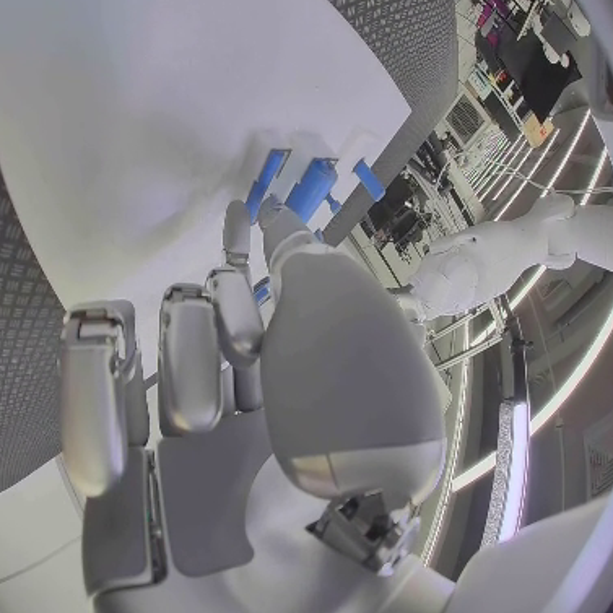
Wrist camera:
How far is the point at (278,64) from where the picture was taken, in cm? About 7.4 cm.
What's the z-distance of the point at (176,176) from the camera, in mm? About 81 mm from the camera.
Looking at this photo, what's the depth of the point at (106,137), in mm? It's about 43 mm away.
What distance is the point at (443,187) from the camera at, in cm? It's about 66.4 cm away.
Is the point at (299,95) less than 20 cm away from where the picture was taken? Yes
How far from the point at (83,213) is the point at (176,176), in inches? 1.7 in or so.
